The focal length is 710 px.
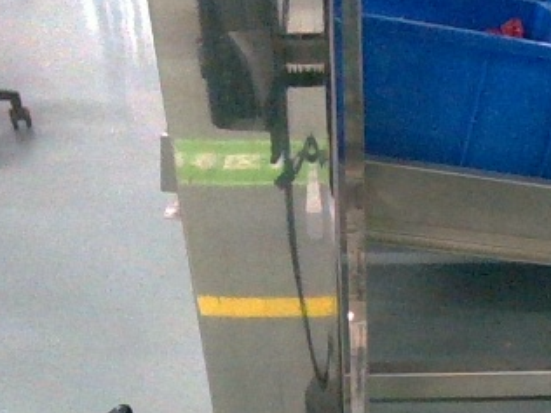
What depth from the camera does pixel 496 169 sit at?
2.765 ft

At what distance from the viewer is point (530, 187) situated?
0.791 metres

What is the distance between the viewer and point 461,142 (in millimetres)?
829

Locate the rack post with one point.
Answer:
(258, 264)

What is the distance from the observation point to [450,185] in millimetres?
802

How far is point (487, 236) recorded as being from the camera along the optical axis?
0.827 m

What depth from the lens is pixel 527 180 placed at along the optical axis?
2.633 ft

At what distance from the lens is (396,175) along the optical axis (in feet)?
2.632
